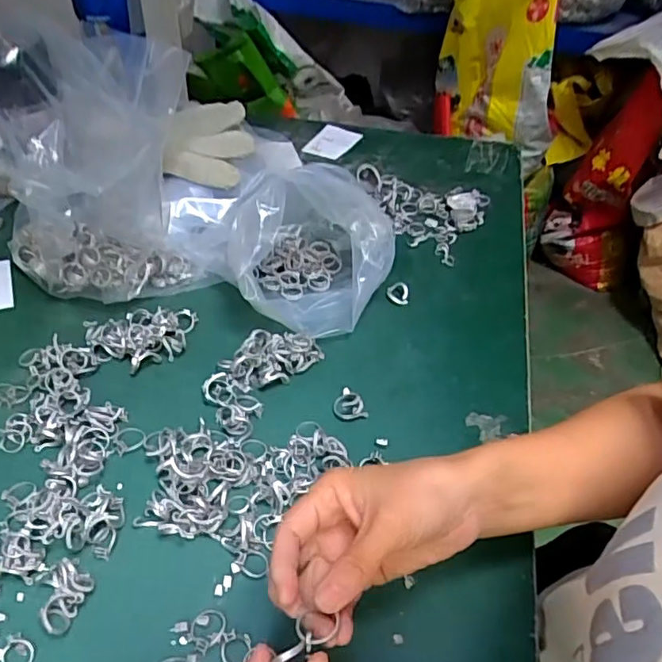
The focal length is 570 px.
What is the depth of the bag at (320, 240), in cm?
53.2
